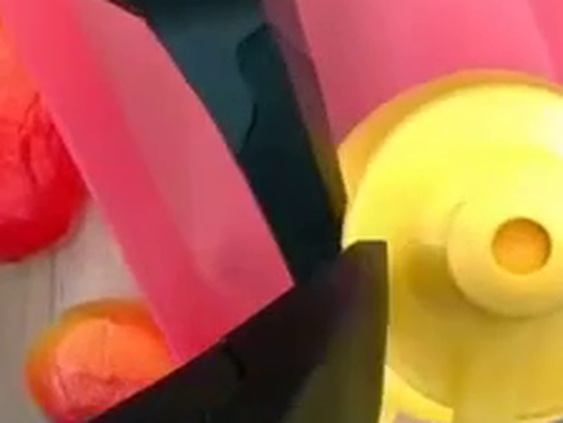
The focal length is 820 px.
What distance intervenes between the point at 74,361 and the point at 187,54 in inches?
8.61

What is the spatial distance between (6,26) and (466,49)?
182 millimetres

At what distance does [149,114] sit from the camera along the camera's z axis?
328 millimetres

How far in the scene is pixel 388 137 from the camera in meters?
0.116

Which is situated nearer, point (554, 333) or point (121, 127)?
point (554, 333)

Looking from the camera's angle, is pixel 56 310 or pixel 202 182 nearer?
pixel 202 182

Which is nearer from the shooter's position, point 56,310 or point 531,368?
point 531,368

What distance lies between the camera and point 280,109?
0.116m

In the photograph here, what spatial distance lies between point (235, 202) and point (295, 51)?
20.6 centimetres

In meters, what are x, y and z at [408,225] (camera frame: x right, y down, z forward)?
(0.017, 0.002, 0.111)

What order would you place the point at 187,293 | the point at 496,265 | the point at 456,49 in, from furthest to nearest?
the point at 456,49 > the point at 187,293 > the point at 496,265

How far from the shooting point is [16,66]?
1.056 ft

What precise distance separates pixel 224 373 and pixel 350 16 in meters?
0.307

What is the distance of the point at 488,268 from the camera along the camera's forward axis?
103mm

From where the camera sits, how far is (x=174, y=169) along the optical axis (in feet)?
1.063

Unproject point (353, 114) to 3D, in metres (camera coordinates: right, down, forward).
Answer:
(0.032, -0.042, 0.356)

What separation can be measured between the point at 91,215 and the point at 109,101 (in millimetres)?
62

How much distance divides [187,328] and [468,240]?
213mm

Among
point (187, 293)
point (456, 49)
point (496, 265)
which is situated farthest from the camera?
point (456, 49)

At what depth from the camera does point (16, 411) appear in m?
0.361

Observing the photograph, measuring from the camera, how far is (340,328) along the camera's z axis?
8.0 centimetres

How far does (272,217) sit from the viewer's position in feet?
0.394

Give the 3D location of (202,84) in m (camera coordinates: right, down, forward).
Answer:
(-0.010, -0.018, 0.117)
